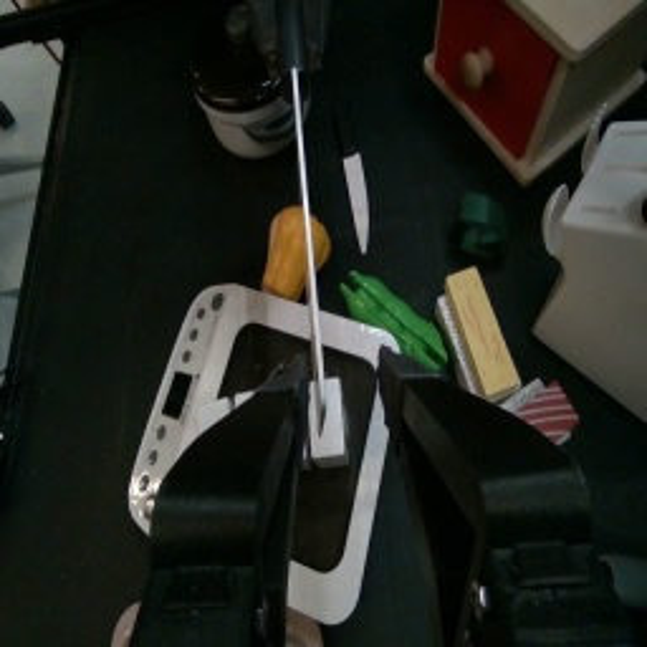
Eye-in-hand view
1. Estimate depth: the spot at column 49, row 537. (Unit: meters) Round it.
0.30 meters
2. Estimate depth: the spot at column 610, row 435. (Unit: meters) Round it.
0.28 meters
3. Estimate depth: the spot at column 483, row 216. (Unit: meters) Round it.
0.31 meters
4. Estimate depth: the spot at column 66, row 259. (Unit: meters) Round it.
0.39 meters
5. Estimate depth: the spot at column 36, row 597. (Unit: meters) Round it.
0.29 meters
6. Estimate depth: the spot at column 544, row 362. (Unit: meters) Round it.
0.30 meters
